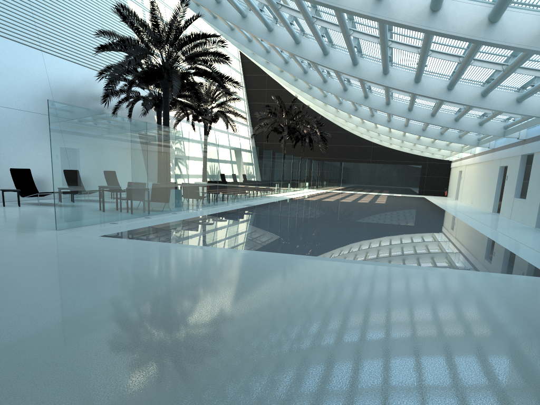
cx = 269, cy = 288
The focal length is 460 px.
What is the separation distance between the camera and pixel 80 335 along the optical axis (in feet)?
13.1

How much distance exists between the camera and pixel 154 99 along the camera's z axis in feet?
68.1

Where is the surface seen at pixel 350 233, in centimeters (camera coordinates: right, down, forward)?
(217, -147, 1235)

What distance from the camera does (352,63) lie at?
13856 millimetres

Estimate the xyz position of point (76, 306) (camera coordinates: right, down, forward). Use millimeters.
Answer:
(-2008, 193, 4763)

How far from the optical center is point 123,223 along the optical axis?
11705 millimetres

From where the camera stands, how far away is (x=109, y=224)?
37.3ft

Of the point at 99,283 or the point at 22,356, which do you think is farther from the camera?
the point at 99,283

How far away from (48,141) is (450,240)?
15.5 meters

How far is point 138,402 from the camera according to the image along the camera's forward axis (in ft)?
9.51

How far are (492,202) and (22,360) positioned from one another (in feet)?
79.4

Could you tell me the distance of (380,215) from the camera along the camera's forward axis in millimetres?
18665

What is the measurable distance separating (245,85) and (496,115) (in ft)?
111

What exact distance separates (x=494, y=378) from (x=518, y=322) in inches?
69.0

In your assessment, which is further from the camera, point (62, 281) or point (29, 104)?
point (29, 104)

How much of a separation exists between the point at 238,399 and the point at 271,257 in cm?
520

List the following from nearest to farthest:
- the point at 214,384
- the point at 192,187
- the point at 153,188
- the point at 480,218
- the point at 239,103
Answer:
the point at 214,384 → the point at 153,188 → the point at 192,187 → the point at 480,218 → the point at 239,103

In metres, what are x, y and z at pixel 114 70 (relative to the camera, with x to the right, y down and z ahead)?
(-4.98, -6.96, 14.73)

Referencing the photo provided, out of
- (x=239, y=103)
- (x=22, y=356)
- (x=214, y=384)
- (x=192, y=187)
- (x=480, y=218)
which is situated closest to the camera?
(x=214, y=384)

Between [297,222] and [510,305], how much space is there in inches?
367

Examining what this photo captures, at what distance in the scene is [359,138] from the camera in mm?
43355

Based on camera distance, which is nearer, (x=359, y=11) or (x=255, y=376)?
(x=255, y=376)

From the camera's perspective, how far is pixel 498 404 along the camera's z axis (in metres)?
3.11
